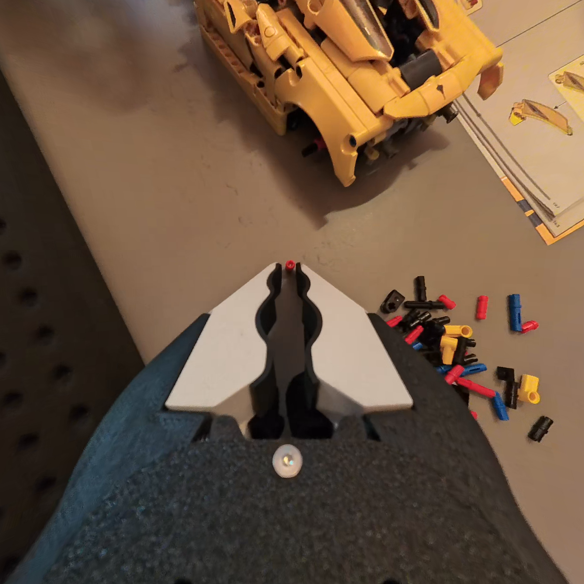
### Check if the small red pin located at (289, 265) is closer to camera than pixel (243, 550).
No

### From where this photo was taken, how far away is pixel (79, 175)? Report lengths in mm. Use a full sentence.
Pixel (79, 175) has a depth from the camera of 157 mm.

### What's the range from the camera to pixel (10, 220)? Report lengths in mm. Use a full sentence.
The camera is separated from pixel (10, 220) by 131 mm.

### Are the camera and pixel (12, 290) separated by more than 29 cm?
No

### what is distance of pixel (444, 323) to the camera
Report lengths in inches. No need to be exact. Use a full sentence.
Pixel (444, 323) lies at roughly 6 in from the camera.

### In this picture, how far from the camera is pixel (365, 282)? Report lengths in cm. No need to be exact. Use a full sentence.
Pixel (365, 282) is at a depth of 16 cm.

